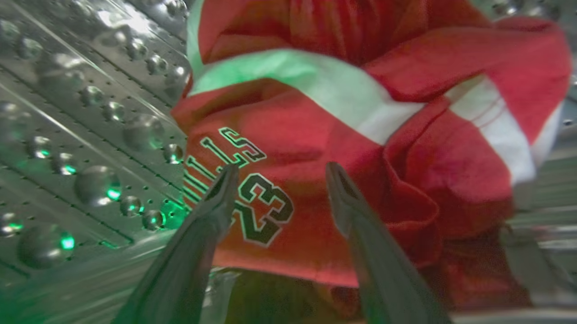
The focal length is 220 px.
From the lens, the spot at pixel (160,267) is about 62 mm away.
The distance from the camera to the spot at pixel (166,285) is 59 mm.
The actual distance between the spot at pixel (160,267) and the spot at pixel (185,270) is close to 7 mm.
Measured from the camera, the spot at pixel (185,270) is 64 mm away.
